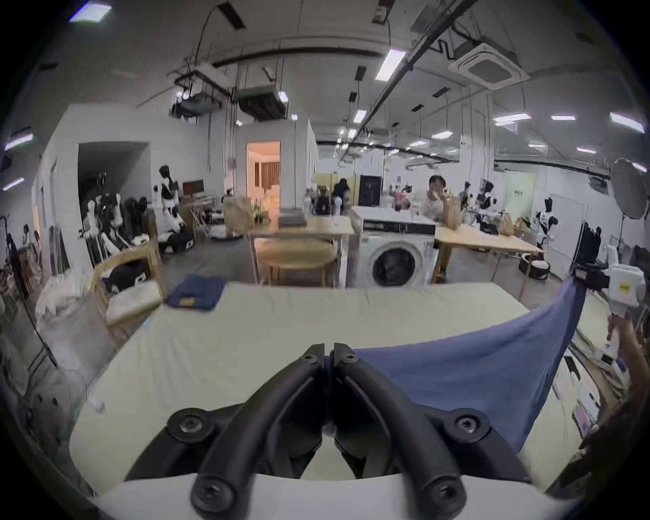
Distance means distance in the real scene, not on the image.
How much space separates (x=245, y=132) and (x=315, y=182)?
304.4cm

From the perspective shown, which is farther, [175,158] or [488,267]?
[175,158]

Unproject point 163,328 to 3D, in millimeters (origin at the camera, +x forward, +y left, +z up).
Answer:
(554, 637, -267)

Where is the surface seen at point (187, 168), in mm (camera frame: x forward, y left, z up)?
(3945, 3710, 2502)

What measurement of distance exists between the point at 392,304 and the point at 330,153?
7081mm

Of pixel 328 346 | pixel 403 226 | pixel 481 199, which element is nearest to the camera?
pixel 328 346

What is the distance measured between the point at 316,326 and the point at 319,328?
0.057 feet

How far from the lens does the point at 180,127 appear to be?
3.332 m

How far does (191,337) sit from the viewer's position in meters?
0.553

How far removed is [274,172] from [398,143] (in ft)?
15.882

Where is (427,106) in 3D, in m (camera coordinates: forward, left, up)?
(4.831, -3.700, 5.598)

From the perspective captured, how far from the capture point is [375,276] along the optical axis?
144.0 centimetres

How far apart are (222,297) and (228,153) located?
18.830 ft

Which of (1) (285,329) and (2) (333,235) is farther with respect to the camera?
(2) (333,235)

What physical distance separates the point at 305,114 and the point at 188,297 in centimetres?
721.2

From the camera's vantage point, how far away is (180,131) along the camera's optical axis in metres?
3.347

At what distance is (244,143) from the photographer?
16.465ft

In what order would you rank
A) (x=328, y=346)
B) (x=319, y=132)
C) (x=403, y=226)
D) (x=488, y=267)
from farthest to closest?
(x=319, y=132) > (x=488, y=267) > (x=403, y=226) > (x=328, y=346)

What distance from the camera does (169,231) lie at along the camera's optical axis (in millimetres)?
2741

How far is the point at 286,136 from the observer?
505.4 centimetres

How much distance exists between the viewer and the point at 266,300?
2.719ft

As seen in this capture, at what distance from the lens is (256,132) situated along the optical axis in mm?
4932
